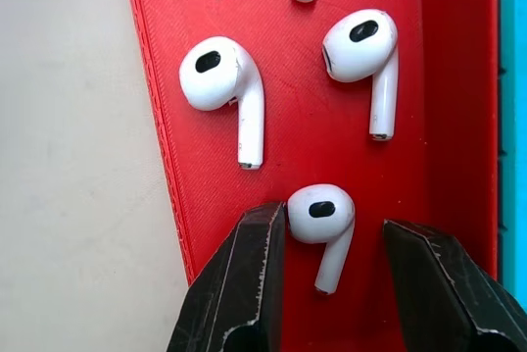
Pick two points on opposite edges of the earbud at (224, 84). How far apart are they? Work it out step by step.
True size ≈ 2.4 cm
Opposite edges: (193, 47), (263, 132)
Size in pixels = √((263 − 193)² + (132 − 47)²) = 110 px
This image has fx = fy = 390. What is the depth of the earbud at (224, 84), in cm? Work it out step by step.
Depth = focal length × true size ÷ size in pixels = 390 × 2.4 ÷ 110 = 8.5 cm
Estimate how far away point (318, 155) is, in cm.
10.1
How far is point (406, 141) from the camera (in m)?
0.103
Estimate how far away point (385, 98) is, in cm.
9.4
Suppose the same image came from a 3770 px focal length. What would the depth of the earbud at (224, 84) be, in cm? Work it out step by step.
Depth = focal length × true size ÷ size in pixels = 3770 × 2.4 ÷ 110 = 82.3 cm
